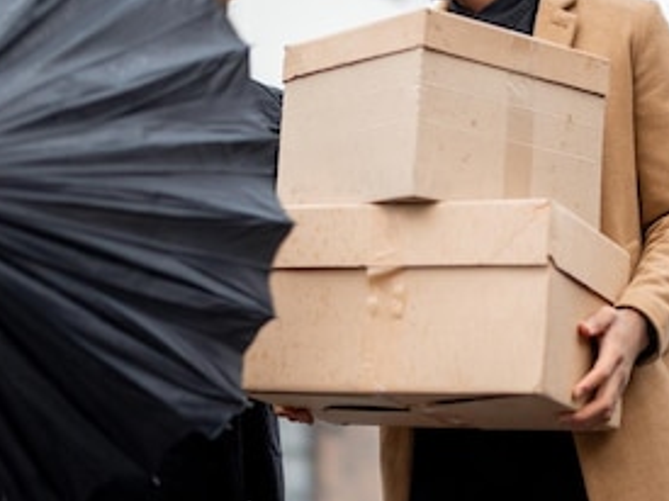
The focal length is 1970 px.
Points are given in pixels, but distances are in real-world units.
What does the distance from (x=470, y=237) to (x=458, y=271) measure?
0.19 feet

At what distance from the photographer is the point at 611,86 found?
3.45 meters

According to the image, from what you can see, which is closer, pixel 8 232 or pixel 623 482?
pixel 8 232

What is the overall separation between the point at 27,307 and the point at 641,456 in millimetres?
1153

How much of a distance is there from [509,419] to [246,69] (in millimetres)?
694

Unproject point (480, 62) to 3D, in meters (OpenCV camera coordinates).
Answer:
(0.23, -0.30, 3.14)

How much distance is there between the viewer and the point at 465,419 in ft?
10.3

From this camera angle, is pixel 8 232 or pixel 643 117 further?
pixel 643 117

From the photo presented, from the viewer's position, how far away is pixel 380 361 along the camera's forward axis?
3.04 metres

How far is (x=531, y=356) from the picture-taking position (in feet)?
9.69

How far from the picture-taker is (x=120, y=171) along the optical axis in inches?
109

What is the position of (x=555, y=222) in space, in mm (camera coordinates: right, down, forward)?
(339, -43, 3021)

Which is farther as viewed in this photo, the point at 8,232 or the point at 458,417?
the point at 458,417

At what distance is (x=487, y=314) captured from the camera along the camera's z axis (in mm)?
2990

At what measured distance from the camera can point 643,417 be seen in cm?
333

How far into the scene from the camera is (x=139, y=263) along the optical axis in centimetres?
275

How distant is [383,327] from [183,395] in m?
0.43

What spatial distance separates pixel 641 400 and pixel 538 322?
0.45 metres

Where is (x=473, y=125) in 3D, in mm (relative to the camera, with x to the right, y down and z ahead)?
(219, -198, 3116)

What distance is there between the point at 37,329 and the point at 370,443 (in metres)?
23.1

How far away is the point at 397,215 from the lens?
309 centimetres
